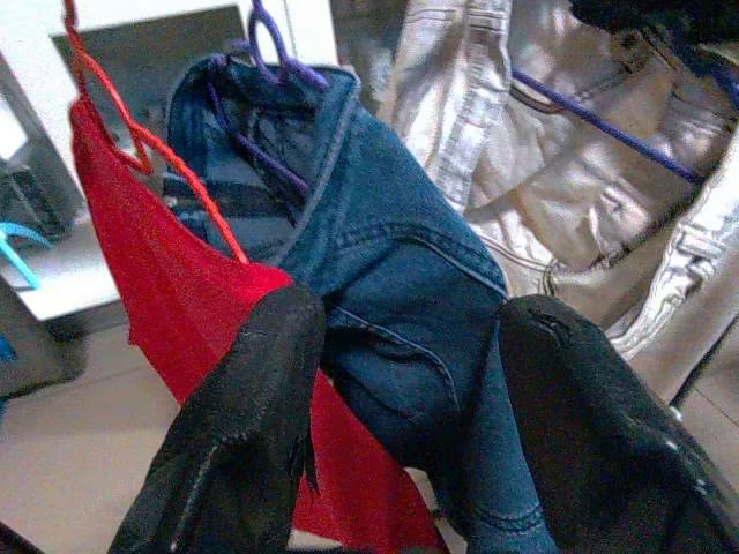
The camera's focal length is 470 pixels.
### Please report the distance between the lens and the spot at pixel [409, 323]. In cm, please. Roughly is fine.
21 cm.

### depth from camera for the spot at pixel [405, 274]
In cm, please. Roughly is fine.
20 cm.

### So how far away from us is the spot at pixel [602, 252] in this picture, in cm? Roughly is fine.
39 cm.

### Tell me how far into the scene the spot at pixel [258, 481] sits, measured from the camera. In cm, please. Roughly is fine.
6 cm.

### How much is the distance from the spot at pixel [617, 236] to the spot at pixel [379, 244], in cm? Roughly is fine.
26 cm.

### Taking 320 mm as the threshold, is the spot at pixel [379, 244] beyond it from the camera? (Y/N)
N.

